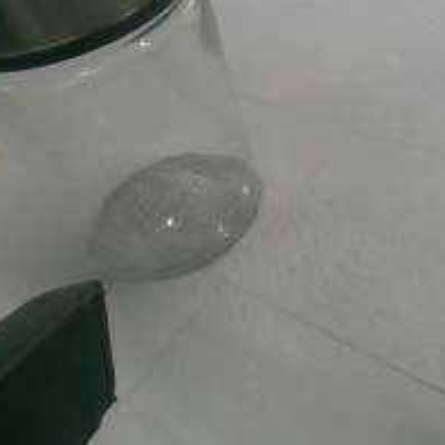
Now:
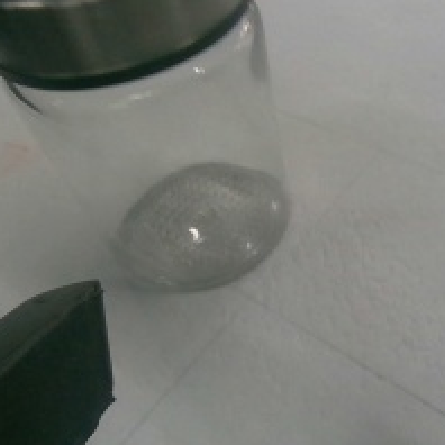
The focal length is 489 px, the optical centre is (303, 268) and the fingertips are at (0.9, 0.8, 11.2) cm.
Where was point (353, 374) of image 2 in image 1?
[327, 347]
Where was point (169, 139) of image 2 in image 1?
[124, 121]
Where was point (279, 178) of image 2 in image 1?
[247, 161]
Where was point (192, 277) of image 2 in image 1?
[165, 264]
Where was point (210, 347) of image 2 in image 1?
[184, 331]
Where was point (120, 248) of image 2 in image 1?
[93, 241]
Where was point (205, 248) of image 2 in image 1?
[177, 235]
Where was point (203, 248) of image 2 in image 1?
[175, 235]
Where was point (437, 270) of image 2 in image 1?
[409, 240]
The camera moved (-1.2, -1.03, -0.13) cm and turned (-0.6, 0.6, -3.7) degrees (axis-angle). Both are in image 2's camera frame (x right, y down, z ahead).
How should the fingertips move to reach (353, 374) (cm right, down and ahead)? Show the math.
Match in image 1: (327, 347)
Lens distortion: small
With the camera's turn undone = (327, 347) rotated by (0.6, -0.6, 3.7) degrees = (317, 343)
Parallax in x = 317 − 353 = -36 px
Pixels from centre = 317 − 303 = 14 px
Depth = (focal length × move right − pixels from centre × move ahead) / parallax = (489 × (-1.2) − 14 × (-0.13)) / (-36) = (-586.8 − (-1.82)) / (-36) = -584.98 / (-36) = 16.2 cm
Right of the camera = (x − centre x) × depth / focal length = (353 − 303) × 16.2 / 489 = 1.7 cm
Down from the camera = (y − centre y) × depth / focal length = (374 − 268) × 16.2 / 489 = 3.5 cm
From the fingertips = (right, down, depth) − fingertips = (1.7, 3.5, 16.2) − (0.9, 0.8, 11.2) = (0.8, 2.7, 5.0) cm
Between the fingers? no
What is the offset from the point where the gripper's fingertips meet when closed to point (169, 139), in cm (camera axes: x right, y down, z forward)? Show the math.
Match in image 1: (124, 121)
Lens distortion: small
With the camera's turn undone = (124, 121) rotated by (0.6, -0.6, 3.7) degrees = (128, 103)
Parallax in x = 128 − 169 = -41 px
Pixels from centre = 128 − 303 = -175 px
Depth = (focal length × move right − pixels from centre × move ahead) / parallax = (489 × (-1.2) − (-175) × (-0.13)) / (-41) = (-586.8 − 22.75) / (-41) = -609.55 / (-41) = 14.9 cm
Right of the camera = (x − centre x) × depth / focal length = (169 − 303) × 14.9 / 489 = -4.1 cm
Down from the camera = (y − centre y) × depth / focal length = (139 − 268) × 14.9 / 489 = -3.9 cm
From the fingertips = (right, down, depth) − fingertips = (-4.1, -3.9, 14.9) − (0.9, 0.8, 11.2) = (-5.0, -4.7, 3.7) cm
Between the fingers? no
